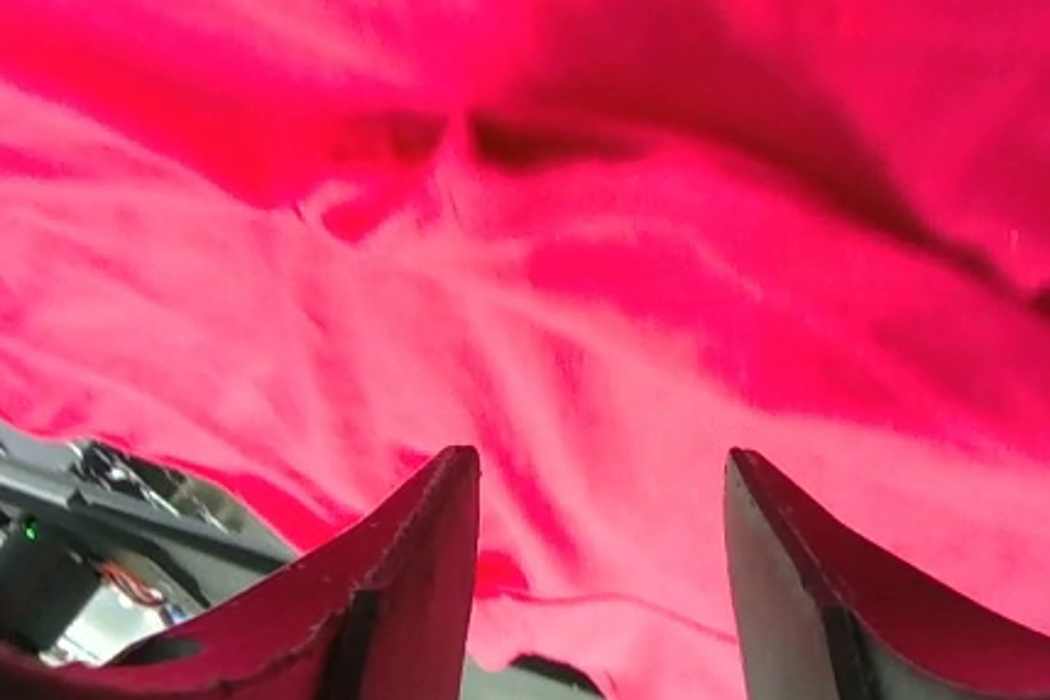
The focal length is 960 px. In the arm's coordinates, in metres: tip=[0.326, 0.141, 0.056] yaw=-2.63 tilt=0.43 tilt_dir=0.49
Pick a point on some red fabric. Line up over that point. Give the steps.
Red fabric: pixel (884, 113)
Going straight down, the gripper lands at: (678, 315)
Offset right in the image ≈ 0.026 m
Offset up in the image ≈ 0.048 m
Image right, in the arm's axes = (cos(yaw), sin(yaw)) = (cos(-2.63), sin(-2.63)) = (-0.872, -0.490)
Image up, in the arm's axes = (-sin(yaw), cos(yaw)) = (0.490, -0.872)
Move = offset right × image right + offset up × image up = 0.026 × (-0.872, -0.490) + 0.048 × (0.490, -0.872) = (0.001, -0.055) m
New position = tip + move = (0.326, 0.141) + (0.001, -0.055) = (0.327, 0.086) m
Distance to move = √(0.001² + (-0.055)²) = 0.055 m
Already lined up (within 0.02 m)? 0.055 ≥ 0.02, so no
